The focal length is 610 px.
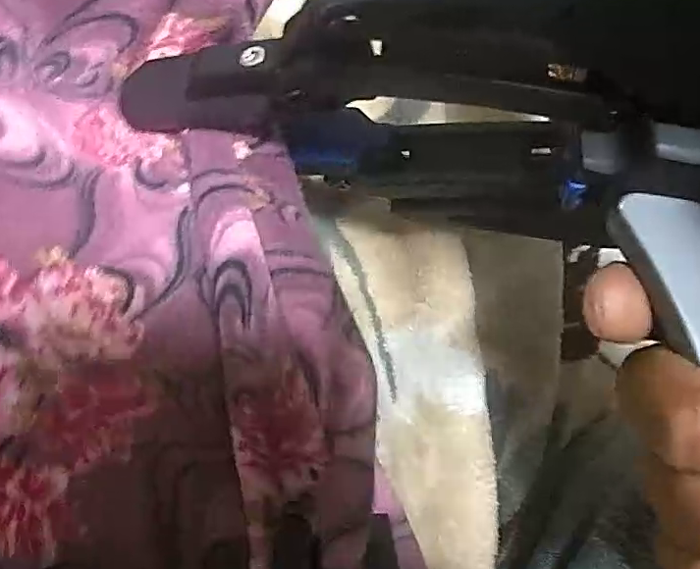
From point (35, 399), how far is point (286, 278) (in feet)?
0.189

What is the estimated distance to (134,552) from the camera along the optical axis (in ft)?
0.359

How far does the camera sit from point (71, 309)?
0.116 meters

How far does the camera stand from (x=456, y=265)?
0.174m

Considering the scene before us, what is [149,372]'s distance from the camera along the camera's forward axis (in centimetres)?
12.0

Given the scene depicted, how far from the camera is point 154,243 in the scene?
12.9 cm

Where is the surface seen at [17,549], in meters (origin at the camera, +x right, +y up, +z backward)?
(-0.064, -0.049, -0.095)

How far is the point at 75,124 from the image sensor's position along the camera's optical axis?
13.3 cm

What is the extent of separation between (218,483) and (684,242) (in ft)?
0.350

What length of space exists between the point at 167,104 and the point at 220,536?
99 millimetres

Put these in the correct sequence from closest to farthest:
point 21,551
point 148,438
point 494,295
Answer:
point 21,551
point 148,438
point 494,295

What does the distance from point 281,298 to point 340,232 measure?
0.133 ft

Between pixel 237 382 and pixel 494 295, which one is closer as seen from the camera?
pixel 237 382

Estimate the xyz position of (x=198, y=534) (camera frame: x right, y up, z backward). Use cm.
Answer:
(-3.2, -5.2, -11.7)

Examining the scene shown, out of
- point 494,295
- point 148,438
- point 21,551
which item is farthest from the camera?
point 494,295

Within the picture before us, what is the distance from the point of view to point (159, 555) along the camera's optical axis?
11.2cm

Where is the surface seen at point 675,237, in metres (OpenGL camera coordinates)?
(0.061, 0.011, -0.103)

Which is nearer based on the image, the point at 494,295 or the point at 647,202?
the point at 647,202

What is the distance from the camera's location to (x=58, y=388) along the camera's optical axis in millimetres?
110

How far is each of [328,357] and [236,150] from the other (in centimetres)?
5.3

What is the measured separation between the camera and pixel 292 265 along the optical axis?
5.09 inches

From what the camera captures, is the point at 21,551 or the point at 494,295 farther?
the point at 494,295

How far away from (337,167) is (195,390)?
6.1 centimetres
